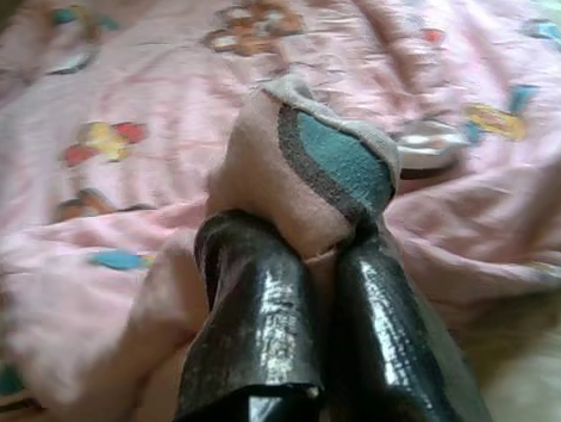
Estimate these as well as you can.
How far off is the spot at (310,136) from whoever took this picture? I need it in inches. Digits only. 3.1
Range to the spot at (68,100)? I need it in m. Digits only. 0.657
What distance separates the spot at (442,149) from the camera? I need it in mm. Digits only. 447
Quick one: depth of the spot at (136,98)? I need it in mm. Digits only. 675
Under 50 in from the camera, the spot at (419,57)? Yes.
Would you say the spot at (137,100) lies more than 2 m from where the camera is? No.
